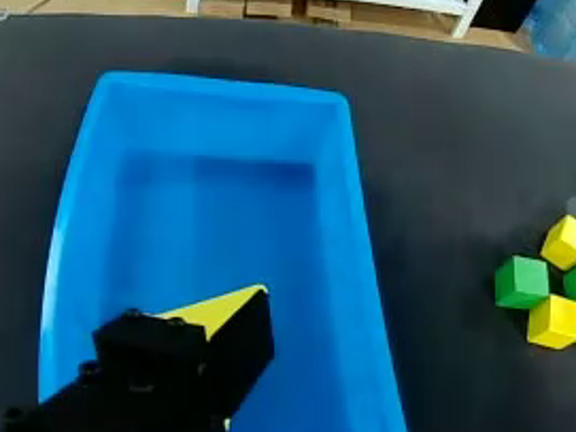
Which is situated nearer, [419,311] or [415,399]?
[415,399]

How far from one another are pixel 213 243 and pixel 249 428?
4.73 inches

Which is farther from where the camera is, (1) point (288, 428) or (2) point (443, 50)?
(2) point (443, 50)

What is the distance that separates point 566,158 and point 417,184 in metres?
0.186

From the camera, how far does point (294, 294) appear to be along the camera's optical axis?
290mm

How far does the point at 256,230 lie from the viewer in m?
0.308

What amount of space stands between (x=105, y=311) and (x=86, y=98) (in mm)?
177

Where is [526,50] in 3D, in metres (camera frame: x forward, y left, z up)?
(1.675, -1.036, 0.728)

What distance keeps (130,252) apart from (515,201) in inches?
12.33

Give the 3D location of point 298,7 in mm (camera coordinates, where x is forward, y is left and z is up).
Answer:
(1556, -9, 768)

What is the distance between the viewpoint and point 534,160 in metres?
0.384

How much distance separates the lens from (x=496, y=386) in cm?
27.1

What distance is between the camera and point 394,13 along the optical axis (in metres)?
1.662

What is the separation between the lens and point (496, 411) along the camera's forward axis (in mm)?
261

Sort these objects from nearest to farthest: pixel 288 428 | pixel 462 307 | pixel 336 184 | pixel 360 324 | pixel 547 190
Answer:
pixel 360 324 < pixel 288 428 < pixel 336 184 < pixel 462 307 < pixel 547 190

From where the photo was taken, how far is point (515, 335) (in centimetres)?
29.1

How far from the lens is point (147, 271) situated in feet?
0.926

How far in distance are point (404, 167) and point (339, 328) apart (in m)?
0.157

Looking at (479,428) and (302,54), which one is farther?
(302,54)

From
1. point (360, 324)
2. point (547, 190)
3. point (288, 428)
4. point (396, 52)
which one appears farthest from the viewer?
point (396, 52)

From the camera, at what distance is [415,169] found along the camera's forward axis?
357 mm

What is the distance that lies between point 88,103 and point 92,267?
5.99 inches

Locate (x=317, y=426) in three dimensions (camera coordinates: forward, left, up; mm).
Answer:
(249, -9, -126)
